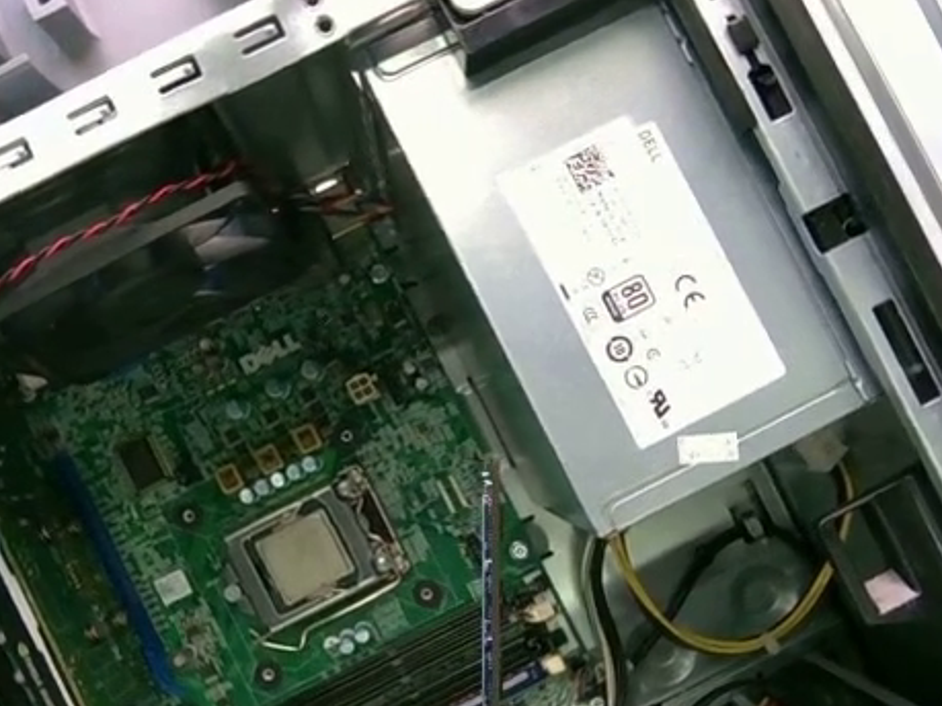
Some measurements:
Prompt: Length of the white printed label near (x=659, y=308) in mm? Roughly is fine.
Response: 78

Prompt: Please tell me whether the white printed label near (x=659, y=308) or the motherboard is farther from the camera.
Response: motherboard

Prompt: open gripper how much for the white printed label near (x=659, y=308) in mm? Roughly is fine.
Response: 42

